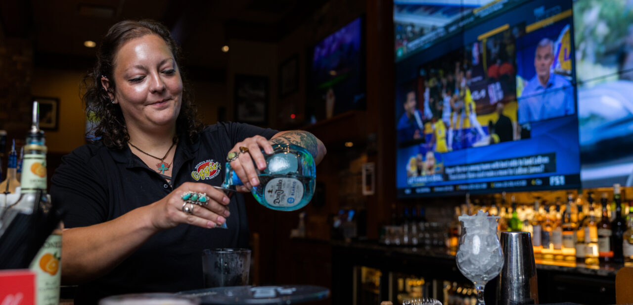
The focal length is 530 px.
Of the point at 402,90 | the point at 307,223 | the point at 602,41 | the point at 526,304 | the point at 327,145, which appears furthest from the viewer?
the point at 307,223

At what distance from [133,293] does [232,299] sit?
2.19 feet

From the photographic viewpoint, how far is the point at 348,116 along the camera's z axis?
15.4 ft

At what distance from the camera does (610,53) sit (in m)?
2.51

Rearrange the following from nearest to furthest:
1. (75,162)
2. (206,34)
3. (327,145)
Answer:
1. (75,162)
2. (327,145)
3. (206,34)

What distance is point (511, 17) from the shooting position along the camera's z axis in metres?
3.10

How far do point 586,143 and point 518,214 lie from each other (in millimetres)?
792

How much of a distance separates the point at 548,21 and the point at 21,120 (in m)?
6.36

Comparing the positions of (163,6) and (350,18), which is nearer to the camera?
(350,18)

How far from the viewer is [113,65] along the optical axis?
137cm

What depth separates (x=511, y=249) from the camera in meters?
1.08

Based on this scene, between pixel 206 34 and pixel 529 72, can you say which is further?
pixel 206 34

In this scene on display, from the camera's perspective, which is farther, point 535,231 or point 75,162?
point 535,231

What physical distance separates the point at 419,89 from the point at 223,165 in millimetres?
2826

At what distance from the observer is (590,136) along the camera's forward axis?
8.55ft

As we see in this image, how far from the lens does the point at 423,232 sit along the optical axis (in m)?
3.84

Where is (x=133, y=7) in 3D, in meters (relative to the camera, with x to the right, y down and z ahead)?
(-2.21, -1.75, 6.41)

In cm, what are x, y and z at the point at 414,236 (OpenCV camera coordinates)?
(70, 60, 382)

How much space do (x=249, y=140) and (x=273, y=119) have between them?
5.95m

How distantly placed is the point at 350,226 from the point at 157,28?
139 inches

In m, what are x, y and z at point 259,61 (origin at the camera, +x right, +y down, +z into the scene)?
(-0.74, -1.18, 6.89)

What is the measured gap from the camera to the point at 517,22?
3051 millimetres

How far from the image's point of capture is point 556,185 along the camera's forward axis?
109 inches
